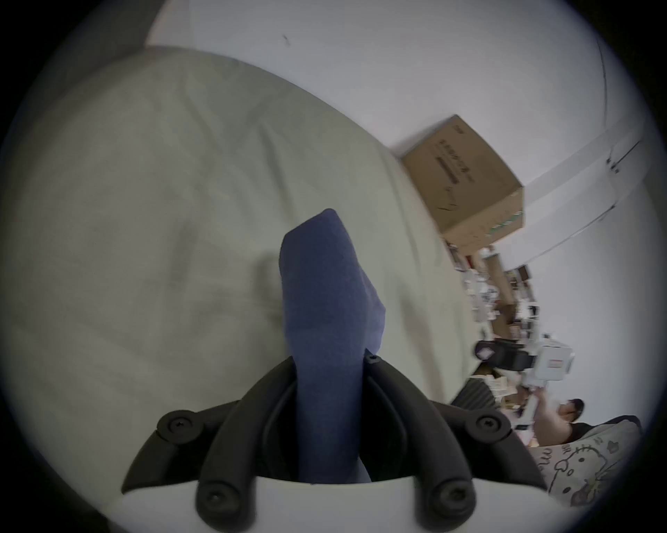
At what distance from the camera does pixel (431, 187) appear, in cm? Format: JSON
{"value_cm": 92.7}
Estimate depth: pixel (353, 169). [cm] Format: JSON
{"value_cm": 52.0}
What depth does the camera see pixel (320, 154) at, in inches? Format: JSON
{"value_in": 17.1}
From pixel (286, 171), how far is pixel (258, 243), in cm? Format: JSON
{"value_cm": 17.0}
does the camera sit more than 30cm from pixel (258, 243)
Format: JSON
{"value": false}
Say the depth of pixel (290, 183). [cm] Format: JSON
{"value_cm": 31.6}
